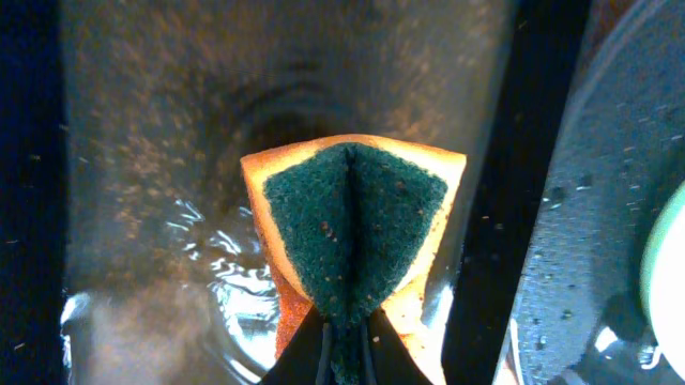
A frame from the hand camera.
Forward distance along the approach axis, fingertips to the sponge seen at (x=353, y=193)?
Something like 0.006 m.
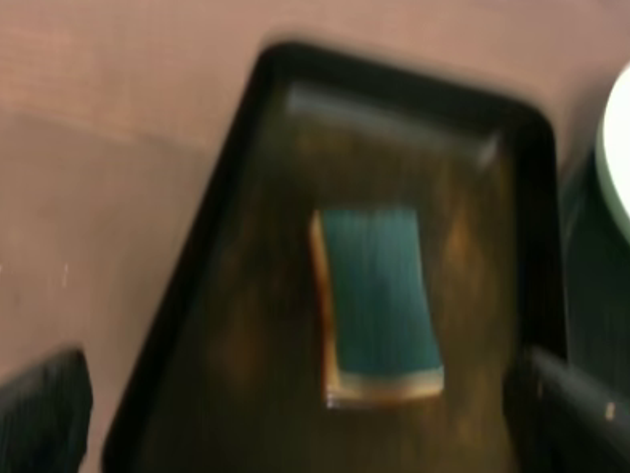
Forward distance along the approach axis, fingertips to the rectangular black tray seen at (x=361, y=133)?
Something like 0.255 m.
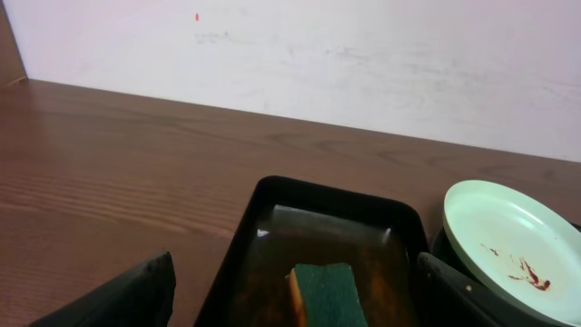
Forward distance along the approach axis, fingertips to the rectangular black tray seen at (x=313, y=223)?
Something like 0.215 m.
